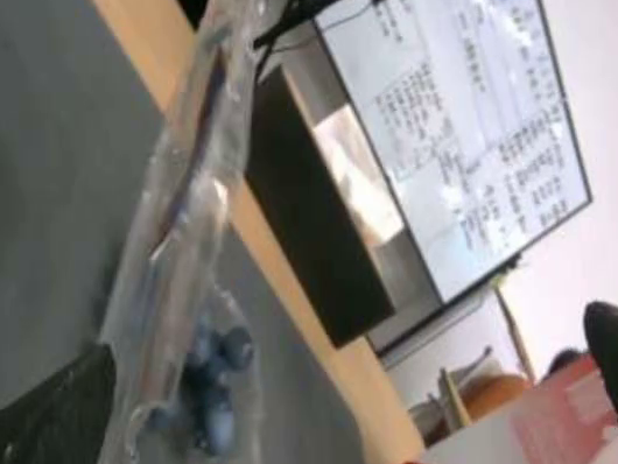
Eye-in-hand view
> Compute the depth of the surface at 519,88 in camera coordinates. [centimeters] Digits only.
281.4
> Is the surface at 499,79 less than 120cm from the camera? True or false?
false
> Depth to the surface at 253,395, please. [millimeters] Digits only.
377
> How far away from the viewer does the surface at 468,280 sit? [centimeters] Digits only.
309.2
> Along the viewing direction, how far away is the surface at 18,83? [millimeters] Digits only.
276
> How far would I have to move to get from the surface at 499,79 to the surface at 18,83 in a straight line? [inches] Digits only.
109.5
